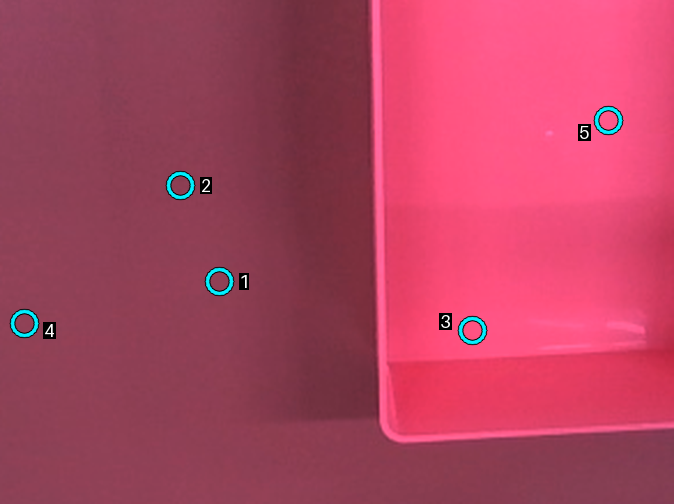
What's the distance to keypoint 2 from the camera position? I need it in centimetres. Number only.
57.4
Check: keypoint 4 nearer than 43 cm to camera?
nope
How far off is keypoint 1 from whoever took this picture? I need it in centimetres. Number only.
59.3
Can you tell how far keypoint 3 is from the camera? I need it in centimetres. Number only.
61.2
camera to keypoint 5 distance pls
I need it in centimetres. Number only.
58.2
